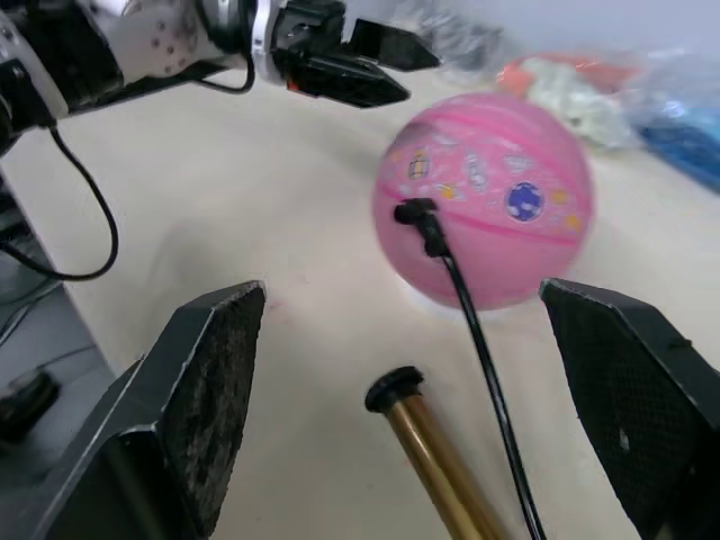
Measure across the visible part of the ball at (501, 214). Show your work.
Real span ≈ 15.4 cm
Edge pixels: (396, 138), (570, 264)
Span in the image = √((570 - 396)² + (264 - 138)²) = 215 px
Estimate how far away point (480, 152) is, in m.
0.279
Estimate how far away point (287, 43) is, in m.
0.292
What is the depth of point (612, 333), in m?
0.074
